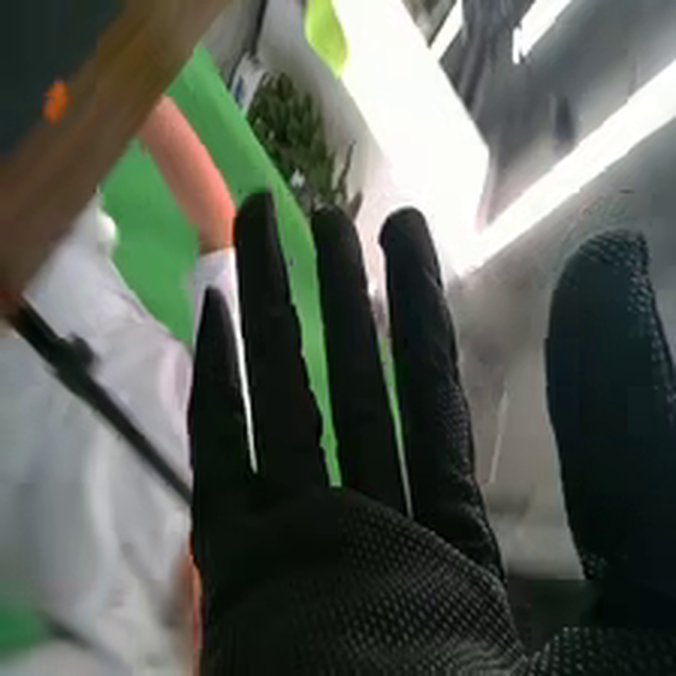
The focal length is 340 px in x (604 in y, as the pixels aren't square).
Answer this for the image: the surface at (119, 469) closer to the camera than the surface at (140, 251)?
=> Yep.
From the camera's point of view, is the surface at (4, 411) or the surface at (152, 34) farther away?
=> The surface at (4, 411), by depth.
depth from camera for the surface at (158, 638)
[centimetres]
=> About 60.6cm.
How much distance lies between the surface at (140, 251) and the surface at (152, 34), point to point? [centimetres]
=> ~81.3cm
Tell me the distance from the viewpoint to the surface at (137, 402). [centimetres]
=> 63.8cm or so.
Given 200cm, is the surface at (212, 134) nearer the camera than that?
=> Yep.
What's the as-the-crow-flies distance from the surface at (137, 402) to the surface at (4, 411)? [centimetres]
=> Close to 18.3cm.
